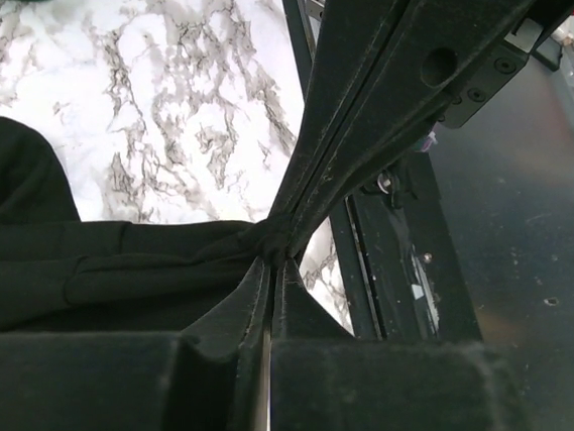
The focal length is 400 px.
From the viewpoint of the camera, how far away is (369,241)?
0.43 metres

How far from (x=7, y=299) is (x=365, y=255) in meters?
0.32

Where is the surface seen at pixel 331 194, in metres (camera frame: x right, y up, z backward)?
(0.014, 0.006, -0.121)

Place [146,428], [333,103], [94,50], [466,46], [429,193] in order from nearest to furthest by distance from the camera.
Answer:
1. [146,428]
2. [466,46]
3. [333,103]
4. [94,50]
5. [429,193]

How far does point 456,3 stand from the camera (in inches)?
3.29

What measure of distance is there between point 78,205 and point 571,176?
0.68m

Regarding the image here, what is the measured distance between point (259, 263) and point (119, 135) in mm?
296

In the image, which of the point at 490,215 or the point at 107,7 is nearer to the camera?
the point at 107,7

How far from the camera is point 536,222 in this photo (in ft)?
1.77

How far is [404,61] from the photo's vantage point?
0.10m

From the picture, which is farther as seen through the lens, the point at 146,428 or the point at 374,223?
the point at 374,223

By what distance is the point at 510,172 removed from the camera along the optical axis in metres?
0.56

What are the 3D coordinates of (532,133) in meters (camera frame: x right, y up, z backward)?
(0.385, 0.128, -0.609)

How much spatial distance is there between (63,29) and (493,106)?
22.73 inches

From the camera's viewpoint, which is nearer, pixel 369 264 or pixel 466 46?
pixel 466 46

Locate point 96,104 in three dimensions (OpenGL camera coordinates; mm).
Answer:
(-182, 106, -378)

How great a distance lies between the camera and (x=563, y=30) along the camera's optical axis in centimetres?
74.6

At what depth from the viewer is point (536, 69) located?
26.70 inches

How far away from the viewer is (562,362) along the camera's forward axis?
47.0 cm

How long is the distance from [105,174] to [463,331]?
40.5 cm

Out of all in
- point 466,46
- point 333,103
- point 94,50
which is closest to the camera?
point 466,46

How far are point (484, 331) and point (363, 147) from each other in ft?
1.38

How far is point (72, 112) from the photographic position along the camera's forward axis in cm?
36.7
